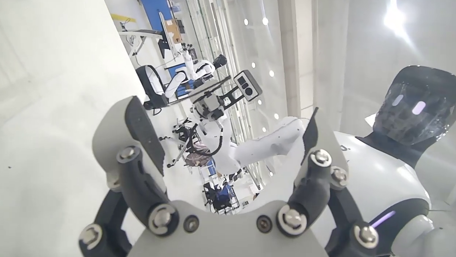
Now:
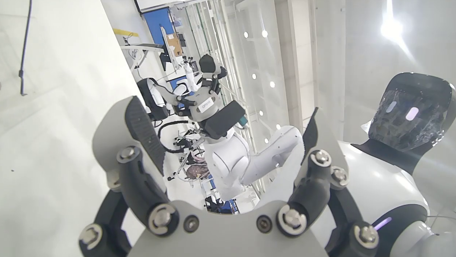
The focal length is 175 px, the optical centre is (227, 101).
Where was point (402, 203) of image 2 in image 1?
[405, 198]
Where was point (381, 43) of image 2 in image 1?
[383, 33]
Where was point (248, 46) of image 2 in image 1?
[248, 34]
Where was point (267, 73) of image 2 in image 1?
[266, 62]
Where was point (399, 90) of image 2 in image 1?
[406, 83]
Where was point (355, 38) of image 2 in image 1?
[357, 27]
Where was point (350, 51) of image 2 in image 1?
[352, 41]
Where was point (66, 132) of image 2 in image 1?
[66, 124]
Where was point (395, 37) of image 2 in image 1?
[397, 28]
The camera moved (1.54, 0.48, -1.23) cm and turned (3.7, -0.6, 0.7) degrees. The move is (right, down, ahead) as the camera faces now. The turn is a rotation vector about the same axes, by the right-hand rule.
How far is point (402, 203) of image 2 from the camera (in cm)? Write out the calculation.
Match in image 1: (405, 198)
Lens distortion: too large to triangulate
Estimated depth ~ 29.0 cm
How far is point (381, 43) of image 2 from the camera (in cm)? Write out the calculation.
Match in image 1: (383, 33)
Lens distortion: too large to triangulate
Estimated depth ~ 258.4 cm
